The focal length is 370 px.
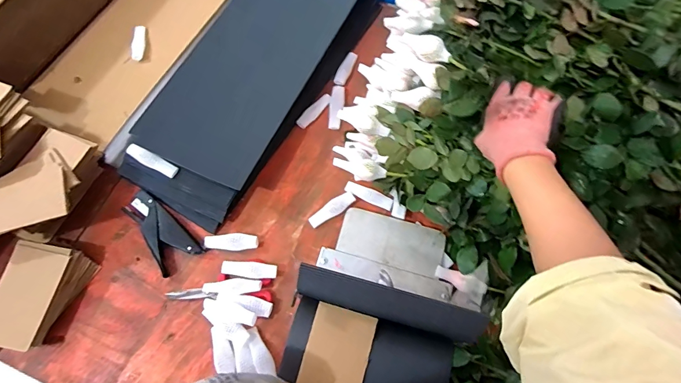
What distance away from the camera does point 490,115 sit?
0.493 m

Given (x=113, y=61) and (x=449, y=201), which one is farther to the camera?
(x=113, y=61)

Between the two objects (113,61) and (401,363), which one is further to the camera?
(113,61)

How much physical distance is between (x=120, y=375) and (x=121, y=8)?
2.352 feet

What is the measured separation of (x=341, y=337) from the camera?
47.7 cm

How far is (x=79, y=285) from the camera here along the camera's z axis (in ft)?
1.958

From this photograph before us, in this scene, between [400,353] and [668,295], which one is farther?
[400,353]

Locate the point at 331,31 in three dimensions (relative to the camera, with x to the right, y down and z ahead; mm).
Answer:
(-18, -316, 724)

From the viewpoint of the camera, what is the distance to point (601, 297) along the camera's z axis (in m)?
0.287

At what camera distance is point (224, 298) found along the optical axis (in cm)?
57.9

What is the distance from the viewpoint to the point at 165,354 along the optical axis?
57.4cm

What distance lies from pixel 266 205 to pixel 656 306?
0.537m

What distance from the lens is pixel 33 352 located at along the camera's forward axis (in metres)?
0.569

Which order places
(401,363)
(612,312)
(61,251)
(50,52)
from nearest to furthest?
1. (612,312)
2. (401,363)
3. (61,251)
4. (50,52)

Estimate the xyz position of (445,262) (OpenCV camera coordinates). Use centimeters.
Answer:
(17.6, 11.9, 61.3)

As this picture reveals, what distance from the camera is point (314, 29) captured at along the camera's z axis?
0.736 m

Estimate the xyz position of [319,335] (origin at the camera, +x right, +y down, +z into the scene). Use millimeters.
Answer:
(-27, 189, 480)

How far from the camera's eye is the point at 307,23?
2.426 ft

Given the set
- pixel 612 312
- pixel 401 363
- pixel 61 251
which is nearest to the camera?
pixel 612 312

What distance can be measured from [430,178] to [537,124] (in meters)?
0.164

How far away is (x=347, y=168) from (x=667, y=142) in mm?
437

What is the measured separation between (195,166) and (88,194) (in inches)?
8.04

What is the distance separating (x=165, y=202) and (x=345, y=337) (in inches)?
15.43
